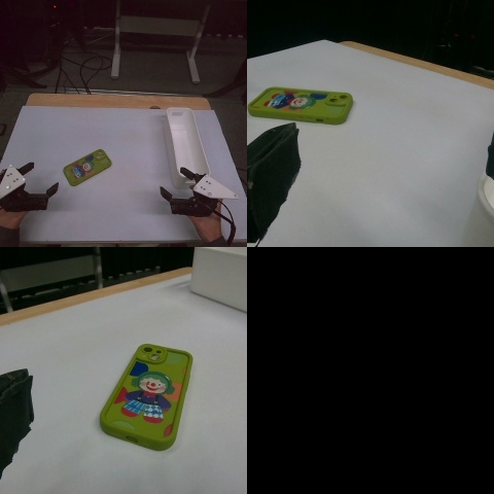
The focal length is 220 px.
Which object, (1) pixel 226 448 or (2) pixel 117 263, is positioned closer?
(1) pixel 226 448

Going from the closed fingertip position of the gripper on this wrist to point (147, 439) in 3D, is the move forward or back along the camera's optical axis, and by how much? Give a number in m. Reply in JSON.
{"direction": "forward", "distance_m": 0.087}

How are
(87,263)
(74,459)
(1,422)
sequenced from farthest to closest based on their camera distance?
1. (87,263)
2. (74,459)
3. (1,422)

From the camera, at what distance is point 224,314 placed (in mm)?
416

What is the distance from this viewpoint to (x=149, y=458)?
0.645 ft

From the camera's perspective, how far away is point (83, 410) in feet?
0.787

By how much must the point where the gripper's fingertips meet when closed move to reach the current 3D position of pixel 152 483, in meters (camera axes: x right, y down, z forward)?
(0.015, 0.084, 0.067)

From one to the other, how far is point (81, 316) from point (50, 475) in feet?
0.975

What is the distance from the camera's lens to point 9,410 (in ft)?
0.245

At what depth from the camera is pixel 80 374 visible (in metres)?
0.286

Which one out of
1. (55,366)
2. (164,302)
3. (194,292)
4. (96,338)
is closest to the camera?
(55,366)

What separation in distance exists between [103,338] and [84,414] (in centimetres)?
15.3

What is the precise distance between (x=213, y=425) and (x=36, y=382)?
0.683ft

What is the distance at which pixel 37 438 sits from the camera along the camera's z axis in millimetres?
212

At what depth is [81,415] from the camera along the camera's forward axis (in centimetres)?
23.5

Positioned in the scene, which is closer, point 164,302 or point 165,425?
point 165,425

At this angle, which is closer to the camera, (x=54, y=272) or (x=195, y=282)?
(x=195, y=282)

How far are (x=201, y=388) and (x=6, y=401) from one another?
232 millimetres

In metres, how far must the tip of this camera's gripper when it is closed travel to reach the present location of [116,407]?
0.119

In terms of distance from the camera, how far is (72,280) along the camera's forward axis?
2.169 meters

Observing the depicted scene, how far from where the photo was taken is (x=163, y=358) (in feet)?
0.950

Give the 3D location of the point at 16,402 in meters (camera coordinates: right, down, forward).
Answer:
(-0.038, 0.012, 0.079)

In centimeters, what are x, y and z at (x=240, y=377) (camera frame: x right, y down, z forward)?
(14.6, 0.8, 28.0)

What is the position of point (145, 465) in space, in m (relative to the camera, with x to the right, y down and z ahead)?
(0.019, 0.082, 0.192)

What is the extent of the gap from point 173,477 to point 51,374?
0.614ft

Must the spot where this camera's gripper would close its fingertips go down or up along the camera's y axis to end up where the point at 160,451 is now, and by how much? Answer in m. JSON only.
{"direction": "down", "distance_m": 0.065}

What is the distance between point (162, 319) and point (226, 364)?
0.149 m
